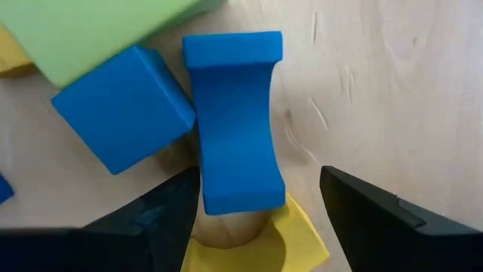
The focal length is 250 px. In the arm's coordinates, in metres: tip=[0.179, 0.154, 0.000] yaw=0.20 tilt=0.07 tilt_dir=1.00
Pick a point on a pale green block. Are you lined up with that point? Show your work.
Pale green block: at (71, 33)
Spot straight below the gripper: (264, 178)
Error right in the picture ≈ -0.057 m
Error up in the picture ≈ 0.057 m
Picture right, in the arm's axes = (cos(yaw), sin(yaw)) = (cos(0.20), sin(0.20)) = (0.980, 0.199)
Picture up, in the arm's axes = (-sin(yaw), cos(yaw)) = (-0.199, 0.980)
Move = error right × picture right + error up × picture up = -0.057 × (0.980, 0.199) + 0.057 × (-0.199, 0.980) = (-0.067, 0.045) m
Goal = tip + move = (0.179, 0.154) + (-0.067, 0.045) = (0.112, 0.199) m
Distance to move = √((-0.067)² + 0.045²) = 0.081 m
Lined up (within 0.02 m)? 0.081 ≥ 0.02, so no
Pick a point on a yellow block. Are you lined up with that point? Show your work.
Yellow block: at (287, 249)
Spot straight below the gripper: (264, 178)
Error right in the picture ≈ 0.008 m
Error up in the picture ≈ -0.023 m
Picture right, in the arm's axes = (cos(yaw), sin(yaw)) = (cos(0.20), sin(0.20)) = (0.980, 0.199)
Picture up, in the arm's axes = (-sin(yaw), cos(yaw)) = (-0.199, 0.980)
Move = error right × picture right + error up × picture up = 0.008 × (0.980, 0.199) + (-0.023) × (-0.199, 0.980) = (0.012, -0.021) m
Goal = tip + move = (0.179, 0.154) + (0.012, -0.021) = (0.191, 0.133) m
Distance to move = √(0.012² + (-0.021)²) = 0.024 m
Lined up (within 0.02 m)? 0.024 ≥ 0.02, so no
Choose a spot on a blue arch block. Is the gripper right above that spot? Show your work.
Blue arch block: at (230, 60)
Spot straight below the gripper: (264, 178)
Error right in the picture ≈ -0.015 m
Error up in the picture ≈ 0.051 m
Picture right, in the arm's axes = (cos(yaw), sin(yaw)) = (cos(0.20), sin(0.20)) = (0.980, 0.199)
Picture up, in the arm's axes = (-sin(yaw), cos(yaw)) = (-0.199, 0.980)
Move = error right × picture right + error up × picture up = -0.015 × (0.980, 0.199) + 0.051 × (-0.199, 0.980) = (-0.025, 0.047) m
Goal = tip + move = (0.179, 0.154) + (-0.025, 0.047) = (0.154, 0.201) m
Distance to move = √((-0.025)² + 0.047²) = 0.053 m
Lined up (within 0.02 m)? 0.053 ≥ 0.02, so no
